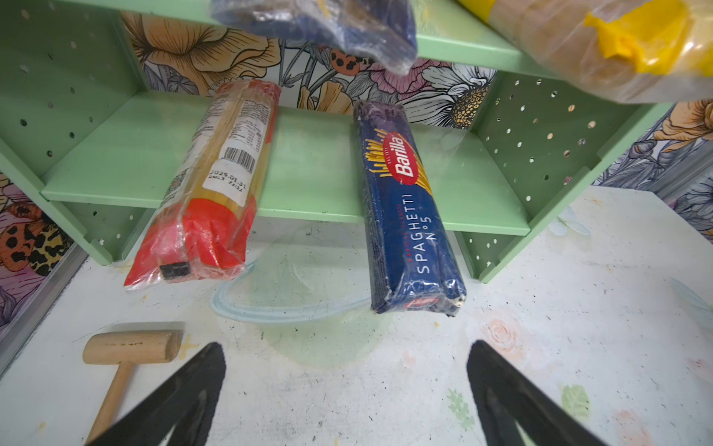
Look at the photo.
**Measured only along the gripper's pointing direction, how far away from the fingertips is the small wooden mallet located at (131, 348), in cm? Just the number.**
10.3

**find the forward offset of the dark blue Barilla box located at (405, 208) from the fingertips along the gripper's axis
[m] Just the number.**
0.125

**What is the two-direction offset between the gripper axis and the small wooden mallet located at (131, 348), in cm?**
left by 20.6; down by 12.7

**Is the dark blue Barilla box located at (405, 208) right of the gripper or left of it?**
right

